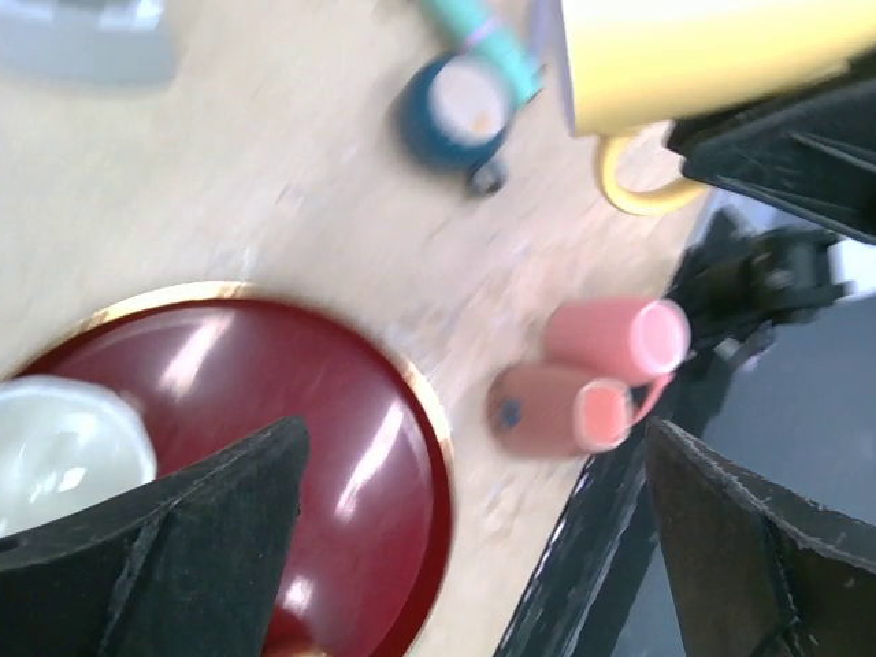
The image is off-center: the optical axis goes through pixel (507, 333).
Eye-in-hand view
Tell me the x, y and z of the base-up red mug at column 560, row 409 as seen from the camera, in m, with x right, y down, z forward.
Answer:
(0.038, 0.055, 0.426)
